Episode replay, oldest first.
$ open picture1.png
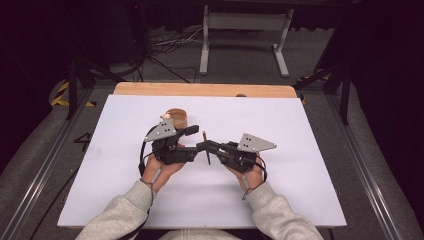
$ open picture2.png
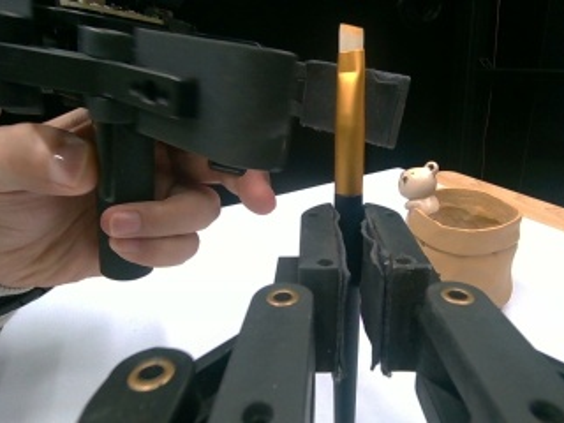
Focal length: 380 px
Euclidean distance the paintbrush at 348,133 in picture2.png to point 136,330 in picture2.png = 27.1 cm
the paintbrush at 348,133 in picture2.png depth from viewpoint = 8.2 cm
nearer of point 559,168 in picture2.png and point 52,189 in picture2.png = point 52,189 in picture2.png
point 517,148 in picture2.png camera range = 134.6 cm
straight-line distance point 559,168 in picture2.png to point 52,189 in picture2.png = 156.7 cm
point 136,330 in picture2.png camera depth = 29.9 cm
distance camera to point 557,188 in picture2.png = 130.5 cm
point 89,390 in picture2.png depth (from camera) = 24.9 cm
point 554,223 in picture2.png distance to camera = 41.8 cm
